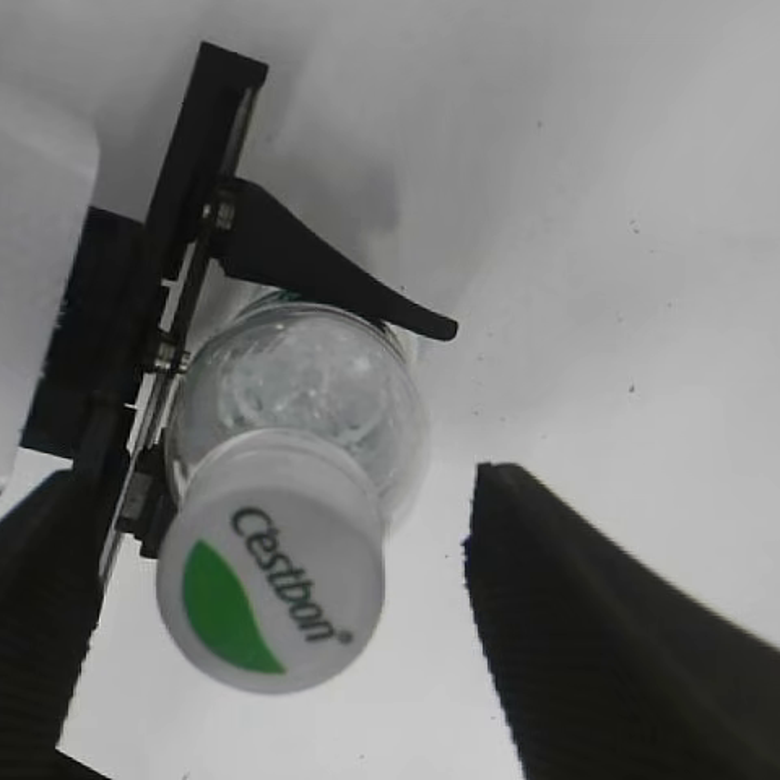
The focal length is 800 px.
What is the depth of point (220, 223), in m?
0.208
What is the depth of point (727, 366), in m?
0.268
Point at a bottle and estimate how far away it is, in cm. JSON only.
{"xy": [277, 524], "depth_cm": 10.8}
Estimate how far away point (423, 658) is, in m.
0.300
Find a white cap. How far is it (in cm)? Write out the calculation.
Location: (268, 589)
Edges: (270, 431), (270, 691)
Apparent span = 691 - 431 = 260 px
True span ≈ 3.8 cm
Depth = focal length × true span / apparent span = 800 × 3.8 / 260 = 11.7 cm
